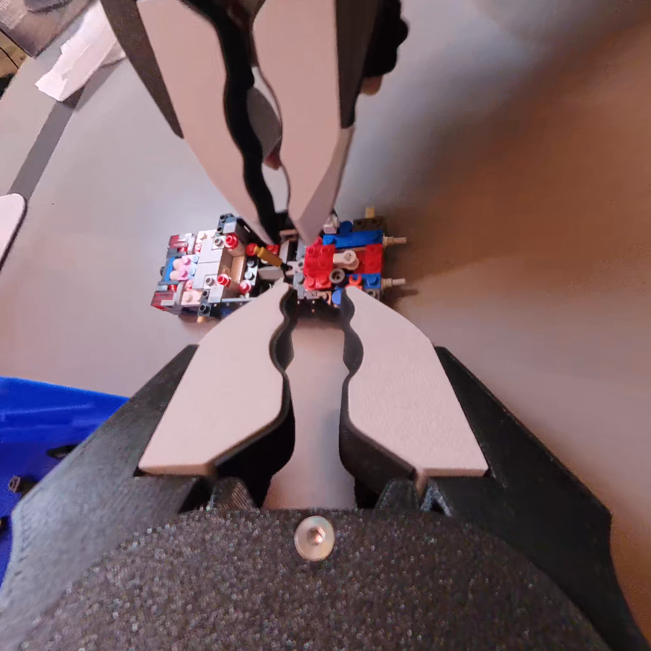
Along the viewing direction, how far away is the bench located at (101, 186)?
Answer: 28.6 cm
Along the viewing direction, how far away is the spot at (495, 72)?
Answer: 18.5 cm
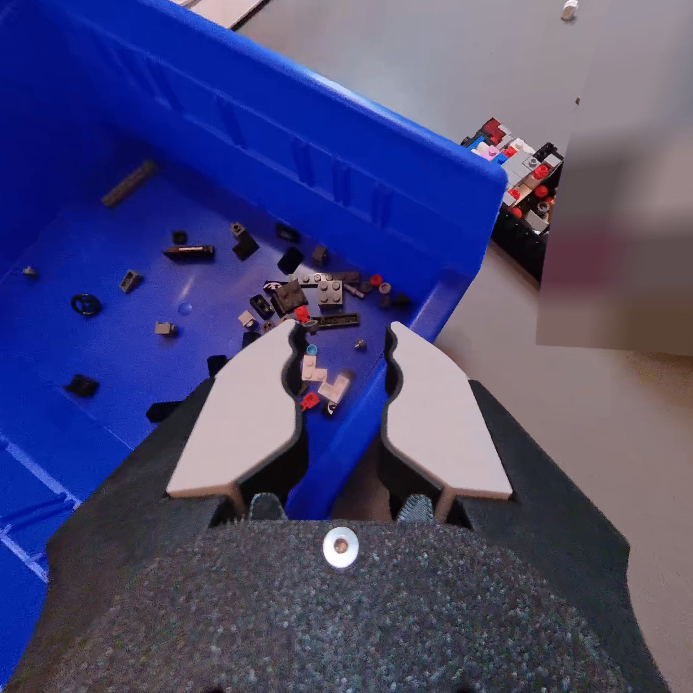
Along the viewing direction, how far away is the grey brick located at (330, 296)?
Answer: 18.9 cm
Along the viewing direction, how far away is the spot at (509, 228)?
Answer: 18.4 cm
